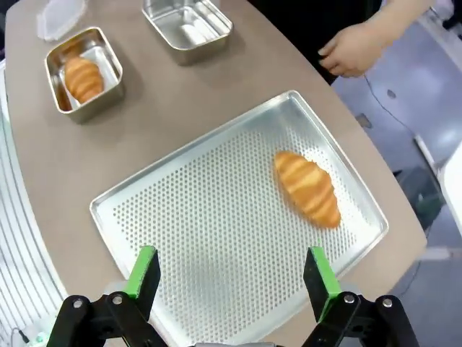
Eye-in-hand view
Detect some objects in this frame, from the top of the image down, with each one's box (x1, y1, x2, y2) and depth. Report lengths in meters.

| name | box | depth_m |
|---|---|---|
| rectangular metal container | [142, 0, 233, 65] | 0.482 |
| clear plastic lid | [37, 0, 87, 41] | 0.472 |
| rectangular metal container | [45, 27, 124, 123] | 0.431 |
| croissant | [64, 57, 103, 103] | 0.383 |
| perforated metal tray | [90, 91, 388, 346] | 0.375 |
| croissant | [274, 151, 341, 228] | 0.364 |

